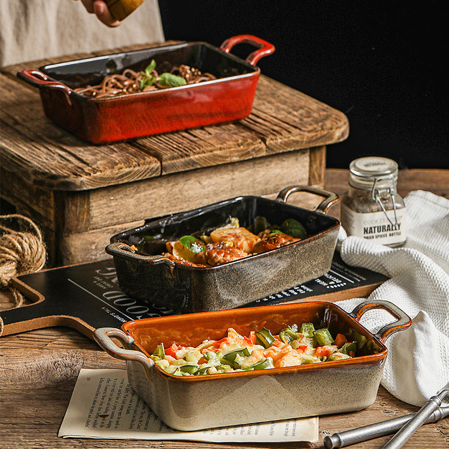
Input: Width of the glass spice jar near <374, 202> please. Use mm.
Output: 59
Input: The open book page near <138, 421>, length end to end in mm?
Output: 186
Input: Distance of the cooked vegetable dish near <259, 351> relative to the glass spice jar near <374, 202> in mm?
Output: 303
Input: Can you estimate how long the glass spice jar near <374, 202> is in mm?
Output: 86
